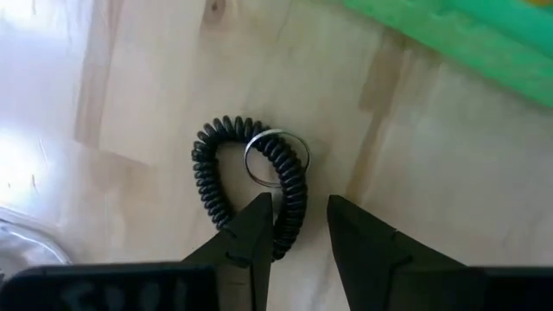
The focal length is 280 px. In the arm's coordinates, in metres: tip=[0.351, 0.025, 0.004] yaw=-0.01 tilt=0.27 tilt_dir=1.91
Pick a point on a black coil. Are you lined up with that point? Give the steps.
Black coil: at (292, 212)
Spot straight below the gripper: (304, 207)
Gap right in the image: about -0.005 m
Gap up in the image: about 0.001 m
Image right, in the arm's axes = (cos(yaw), sin(yaw)) = (cos(-0.01), sin(-0.01)) = (1.000, -0.010)
Image up, in the arm's axes = (-sin(yaw), cos(yaw)) = (0.010, 1.000)
Move = gap right * image right + gap up * image up = -0.005 * (1.000, -0.010) + 0.001 * (0.010, 1.000) = (-0.005, 0.001) m
New position = tip + move = (0.351, 0.025) + (-0.005, 0.001) = (0.346, 0.026) m
Length of the move = sqrt((-0.005)^2 + 0.001^2) = 0.005 m
Lined up (within 0.02 m)? 0.005 < 0.02, so yes
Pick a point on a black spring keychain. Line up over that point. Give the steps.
Black spring keychain: at (251, 180)
Spot straight below the gripper: (304, 207)
Gap right in the image: about -0.021 m
Gap up in the image: about 0.011 m
Image right, in the arm's axes = (cos(yaw), sin(yaw)) = (cos(-0.01), sin(-0.01)) = (1.000, -0.010)
Image up, in the arm's axes = (-sin(yaw), cos(yaw)) = (0.010, 1.000)
Move = gap right * image right + gap up * image up = -0.021 * (1.000, -0.010) + 0.011 * (0.010, 1.000) = (-0.021, 0.011) m
New position = tip + move = (0.351, 0.025) + (-0.021, 0.011) = (0.330, 0.036) m
Length of the move = sqrt((-0.021)^2 + 0.011^2) = 0.024 m
Lined up to begin with (within 0.02 m)? 0.024 >= 0.02, so no
